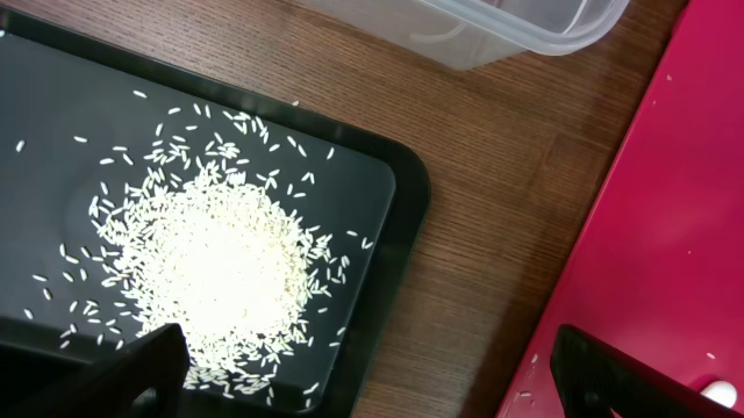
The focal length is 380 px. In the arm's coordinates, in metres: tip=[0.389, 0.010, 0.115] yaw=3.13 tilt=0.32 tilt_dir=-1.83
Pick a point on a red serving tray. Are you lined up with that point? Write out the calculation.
Red serving tray: pixel (649, 292)
Where the gripper would land: (353, 237)
Offset right in the picture ≈ 0.192 m
Offset up in the picture ≈ -0.040 m
Picture right, in the arm's axes = (cos(yaw), sin(yaw)) = (cos(3.13), sin(3.13)) = (-1.000, 0.012)
Picture up, in the arm's axes = (-sin(yaw), cos(yaw)) = (-0.012, -1.000)
Move = offset right * picture right + offset up * picture up = 0.192 * (-1.000, 0.012) + (-0.040) * (-0.012, -1.000) = (-0.192, 0.042) m
Goal = tip + move = (0.389, 0.010) + (-0.192, 0.042) = (0.197, 0.052) m
Distance to move = sqrt((-0.192)^2 + 0.042^2) = 0.197 m
Lined up (within 0.02 m)? 0.197 >= 0.02, so no
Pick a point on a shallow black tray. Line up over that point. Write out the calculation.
Shallow black tray: pixel (403, 189)
Where the gripper would land: (353, 237)
Offset right in the picture ≈ 0.029 m
Offset up in the picture ≈ 0.027 m
Picture right, in the arm's axes = (cos(yaw), sin(yaw)) = (cos(3.13), sin(3.13)) = (-1.000, 0.012)
Picture up, in the arm's axes = (-sin(yaw), cos(yaw)) = (-0.012, -1.000)
Move = offset right * picture right + offset up * picture up = 0.029 * (-1.000, 0.012) + 0.027 * (-0.012, -1.000) = (-0.029, -0.027) m
Goal = tip + move = (0.389, 0.010) + (-0.029, -0.027) = (0.360, -0.017) m
Distance to move = sqrt((-0.029)^2 + (-0.027)^2) = 0.040 m
Lined up before moving (within 0.02 m)? 0.040 >= 0.02, so no
